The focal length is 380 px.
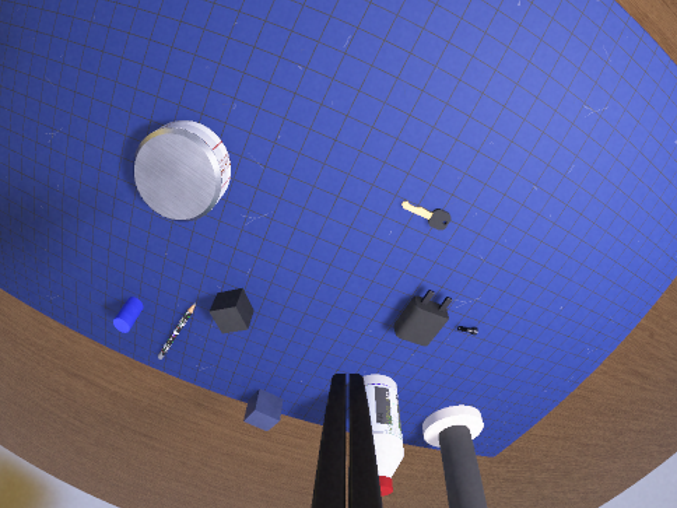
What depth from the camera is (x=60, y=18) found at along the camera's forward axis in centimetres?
24.4

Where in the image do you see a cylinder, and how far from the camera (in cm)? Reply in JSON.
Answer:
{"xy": [127, 315], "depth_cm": 38.5}

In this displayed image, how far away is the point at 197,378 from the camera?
0.48 m

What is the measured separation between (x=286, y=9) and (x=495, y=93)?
18.4cm

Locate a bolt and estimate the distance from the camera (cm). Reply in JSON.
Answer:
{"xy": [469, 329], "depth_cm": 41.0}

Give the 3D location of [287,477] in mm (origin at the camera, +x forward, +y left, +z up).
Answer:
(2255, 348, -1497)

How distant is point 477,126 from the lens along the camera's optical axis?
0.30 m

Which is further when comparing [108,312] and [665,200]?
[108,312]

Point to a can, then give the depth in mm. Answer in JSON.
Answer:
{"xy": [182, 170], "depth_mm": 290}

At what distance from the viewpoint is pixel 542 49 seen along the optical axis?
258 mm

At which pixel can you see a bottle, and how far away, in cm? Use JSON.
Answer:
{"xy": [385, 427], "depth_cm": 39.3}

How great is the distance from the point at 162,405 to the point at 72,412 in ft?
3.07

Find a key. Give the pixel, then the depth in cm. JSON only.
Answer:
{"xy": [432, 217], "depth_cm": 34.2}

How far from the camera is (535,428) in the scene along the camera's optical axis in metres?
1.94

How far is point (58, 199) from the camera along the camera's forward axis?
0.34m

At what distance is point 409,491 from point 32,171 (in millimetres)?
2841

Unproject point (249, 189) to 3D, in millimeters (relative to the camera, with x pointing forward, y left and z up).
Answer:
(336, 80, 57)

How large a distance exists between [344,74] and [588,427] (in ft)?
8.88

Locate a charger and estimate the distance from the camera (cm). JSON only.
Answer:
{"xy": [421, 319], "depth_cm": 37.8}

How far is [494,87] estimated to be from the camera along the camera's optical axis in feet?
0.92

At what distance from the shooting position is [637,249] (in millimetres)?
357

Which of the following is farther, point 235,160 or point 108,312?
point 108,312
